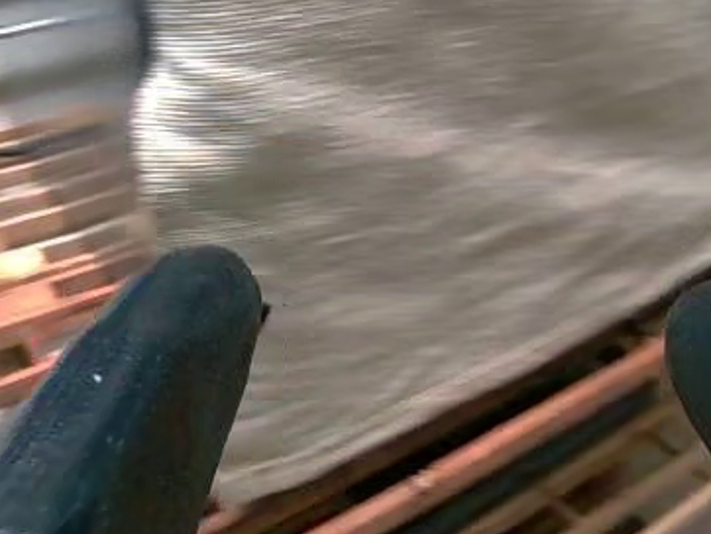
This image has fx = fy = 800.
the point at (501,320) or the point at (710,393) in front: The point at (710,393)
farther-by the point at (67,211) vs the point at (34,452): 0.45 meters
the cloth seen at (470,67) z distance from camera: 0.25 meters
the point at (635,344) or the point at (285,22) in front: The point at (285,22)
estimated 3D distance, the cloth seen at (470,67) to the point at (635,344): 0.20 meters
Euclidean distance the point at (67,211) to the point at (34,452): 0.48 meters
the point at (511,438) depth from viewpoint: 0.35 meters
